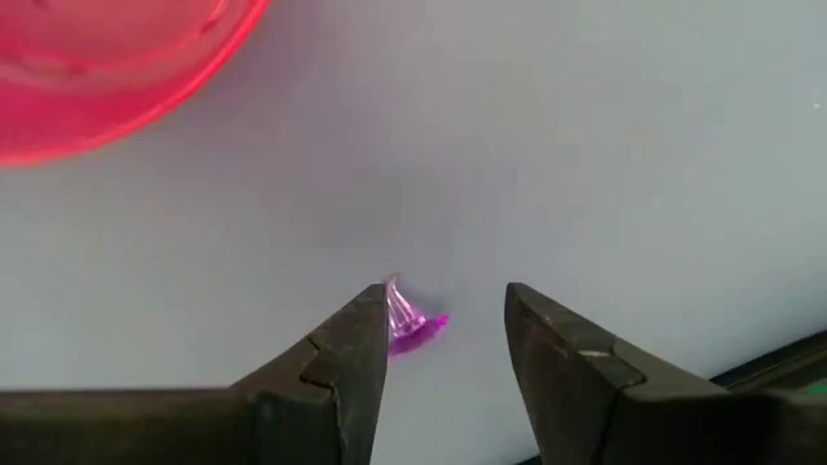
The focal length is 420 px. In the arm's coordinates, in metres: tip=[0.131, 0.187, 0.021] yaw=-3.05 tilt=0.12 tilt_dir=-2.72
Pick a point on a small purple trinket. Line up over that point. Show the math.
Small purple trinket: at (407, 320)
Spot straight below the gripper: (434, 262)
Gap right in the image ≈ -0.009 m
Gap up in the image ≈ -0.020 m
Image right, in the arm's axes = (cos(yaw), sin(yaw)) = (cos(-3.05), sin(-3.05)) = (-0.996, -0.091)
Image up, in the arm's axes = (-sin(yaw), cos(yaw)) = (0.091, -0.996)
Move = gap right × image right + gap up × image up = -0.009 × (-0.996, -0.091) + (-0.020) × (0.091, -0.996) = (0.007, 0.021) m
Goal = tip + move = (0.131, 0.187) + (0.007, 0.021) = (0.138, 0.208) m
Length of the move = √(0.007² + 0.021²) = 0.022 m
Lined up before the move (within 0.02 m)? 0.022 ≥ 0.02, so no
